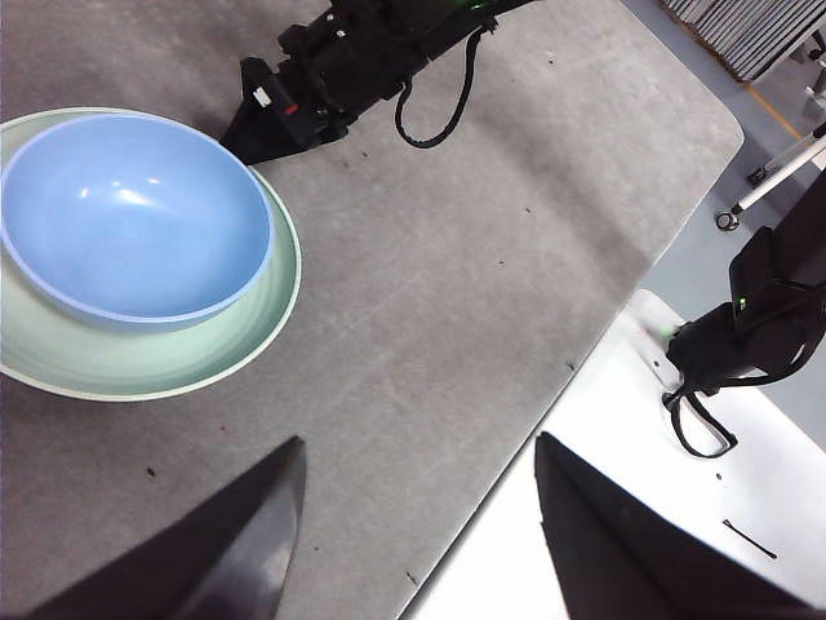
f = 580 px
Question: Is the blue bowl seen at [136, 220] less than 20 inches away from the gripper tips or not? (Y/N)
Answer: Y

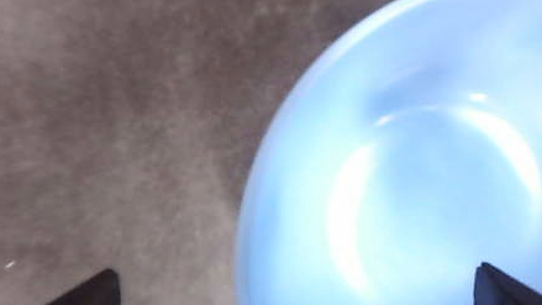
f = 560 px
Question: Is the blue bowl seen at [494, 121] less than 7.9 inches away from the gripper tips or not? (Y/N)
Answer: Y

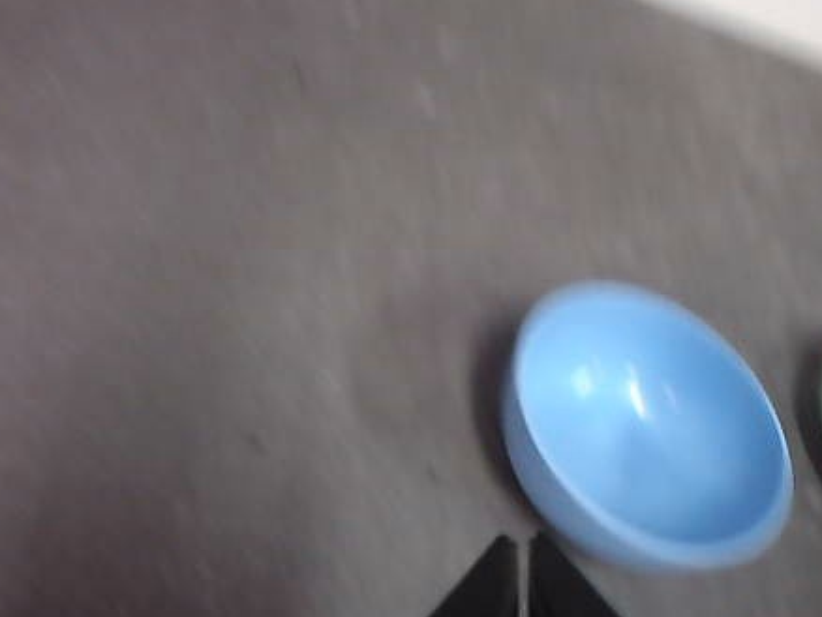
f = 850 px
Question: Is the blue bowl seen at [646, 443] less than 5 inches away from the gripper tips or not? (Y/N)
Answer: N

